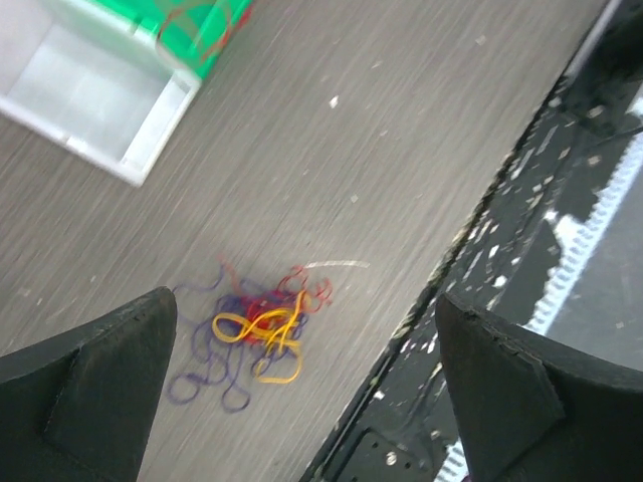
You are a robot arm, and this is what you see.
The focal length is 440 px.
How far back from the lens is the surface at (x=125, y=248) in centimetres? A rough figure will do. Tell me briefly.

It's roughly 43 cm from the lens.

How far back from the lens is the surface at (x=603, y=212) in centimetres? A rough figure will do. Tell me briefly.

It's roughly 49 cm from the lens.

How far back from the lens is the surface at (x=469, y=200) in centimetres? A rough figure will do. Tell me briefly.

It's roughly 48 cm from the lens.

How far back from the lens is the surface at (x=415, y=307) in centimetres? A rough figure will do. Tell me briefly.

It's roughly 46 cm from the lens.

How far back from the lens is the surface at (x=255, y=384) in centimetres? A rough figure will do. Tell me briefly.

It's roughly 44 cm from the lens.

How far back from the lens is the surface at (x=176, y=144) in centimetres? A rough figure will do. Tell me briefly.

It's roughly 45 cm from the lens.

